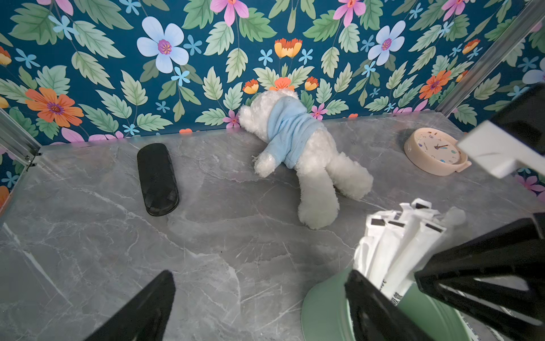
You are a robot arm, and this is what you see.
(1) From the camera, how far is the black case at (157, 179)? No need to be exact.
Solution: roughly 37 centimetres
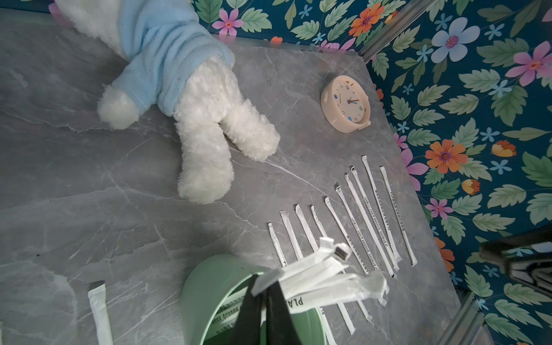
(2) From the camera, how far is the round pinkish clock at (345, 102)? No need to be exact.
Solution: roughly 46 centimetres
